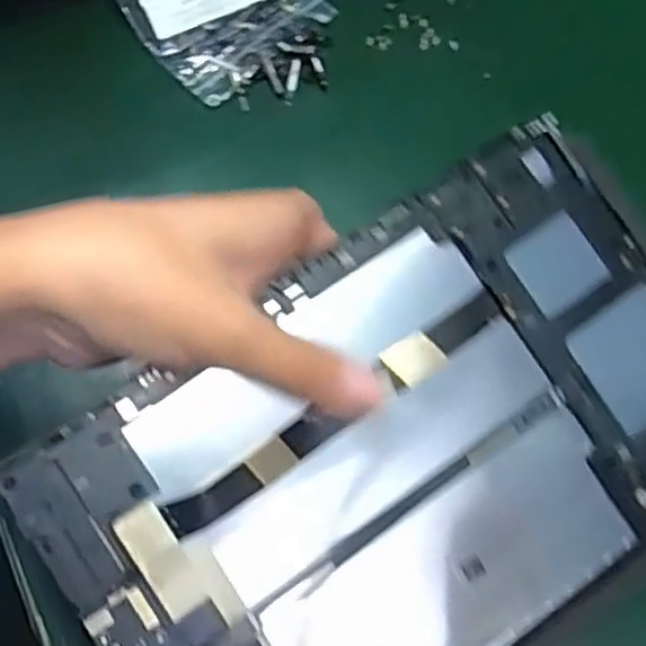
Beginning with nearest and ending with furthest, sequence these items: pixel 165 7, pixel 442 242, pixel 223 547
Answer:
pixel 223 547, pixel 442 242, pixel 165 7

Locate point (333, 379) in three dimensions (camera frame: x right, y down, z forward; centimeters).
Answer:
(0.2, 1.9, 26.8)

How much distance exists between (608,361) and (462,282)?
0.197 feet

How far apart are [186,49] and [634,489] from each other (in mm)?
301

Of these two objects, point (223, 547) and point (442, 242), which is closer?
point (223, 547)

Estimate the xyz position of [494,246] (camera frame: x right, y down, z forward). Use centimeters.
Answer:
(6.1, -2.8, 29.9)

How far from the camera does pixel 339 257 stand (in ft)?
0.931

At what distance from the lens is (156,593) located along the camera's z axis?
0.842 ft

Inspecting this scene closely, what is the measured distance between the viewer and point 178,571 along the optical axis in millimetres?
258

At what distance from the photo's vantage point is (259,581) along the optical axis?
0.263 meters

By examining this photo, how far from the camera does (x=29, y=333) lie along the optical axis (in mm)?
246

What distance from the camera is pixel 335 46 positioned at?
0.435 metres

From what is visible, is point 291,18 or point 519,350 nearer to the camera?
point 519,350

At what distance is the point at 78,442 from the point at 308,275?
3.89 inches

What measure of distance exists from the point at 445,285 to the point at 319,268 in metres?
0.048

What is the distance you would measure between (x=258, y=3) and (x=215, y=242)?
0.753ft

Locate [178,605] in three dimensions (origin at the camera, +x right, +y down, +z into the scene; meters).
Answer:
(-0.048, 0.093, 0.258)

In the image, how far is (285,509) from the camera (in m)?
0.267

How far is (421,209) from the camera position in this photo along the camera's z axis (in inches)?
11.52

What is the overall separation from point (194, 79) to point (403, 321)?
7.94 inches

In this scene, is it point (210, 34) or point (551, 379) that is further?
point (210, 34)

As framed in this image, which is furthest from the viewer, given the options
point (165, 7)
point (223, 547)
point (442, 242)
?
point (165, 7)

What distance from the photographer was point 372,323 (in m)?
0.293
